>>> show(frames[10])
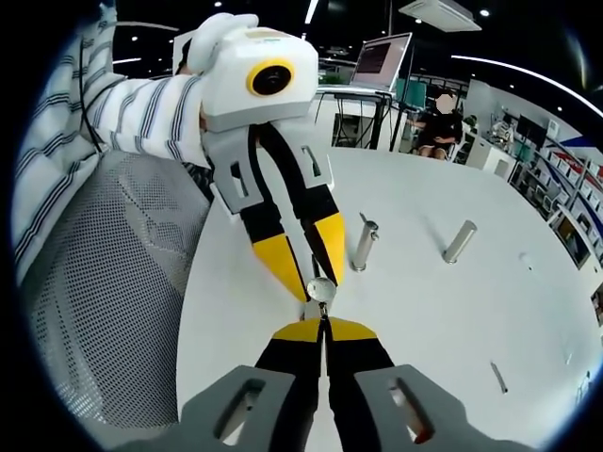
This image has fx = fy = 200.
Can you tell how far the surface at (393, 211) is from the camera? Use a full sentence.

The estimated depth of the surface at (393, 211) from the camera is 30.8cm.

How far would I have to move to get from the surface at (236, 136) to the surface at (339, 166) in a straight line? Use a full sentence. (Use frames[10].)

The surface at (236, 136) and the surface at (339, 166) sit about 32.8cm from each other.

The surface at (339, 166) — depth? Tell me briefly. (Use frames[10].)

The surface at (339, 166) sits 41.7cm from the camera.

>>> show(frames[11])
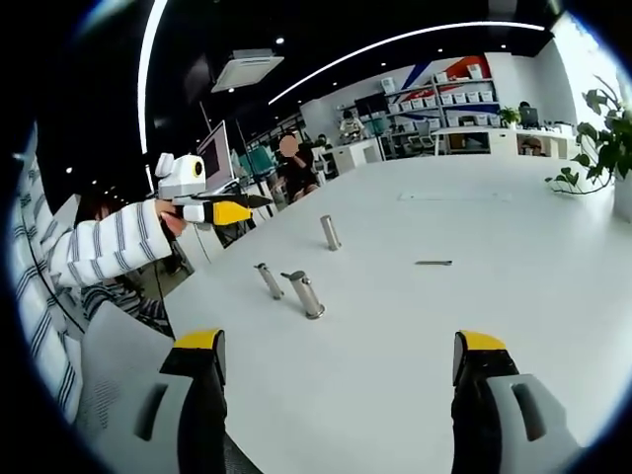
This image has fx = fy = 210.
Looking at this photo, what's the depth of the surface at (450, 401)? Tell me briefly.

The scene depth at the surface at (450, 401) is 11.2cm.

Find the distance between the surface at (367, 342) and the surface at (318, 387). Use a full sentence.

The distance of the surface at (367, 342) from the surface at (318, 387) is about 7.0cm.

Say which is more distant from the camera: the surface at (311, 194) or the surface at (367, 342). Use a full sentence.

Between the surface at (311, 194) and the surface at (367, 342), the one lying at greater depth is the surface at (311, 194).

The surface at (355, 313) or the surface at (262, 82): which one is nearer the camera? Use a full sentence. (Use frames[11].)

Weighing the surface at (355, 313) against the surface at (262, 82) for camera distance, the nearer is the surface at (355, 313).

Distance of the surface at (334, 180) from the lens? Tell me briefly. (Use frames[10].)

From the lens, the surface at (334, 180) is about 36.7cm away.

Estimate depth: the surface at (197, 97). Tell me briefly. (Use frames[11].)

The surface at (197, 97) lies at roughly 47.3cm from the camera.

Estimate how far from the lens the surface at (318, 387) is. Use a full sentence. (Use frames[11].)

The range from the camera to the surface at (318, 387) is 16.7cm.

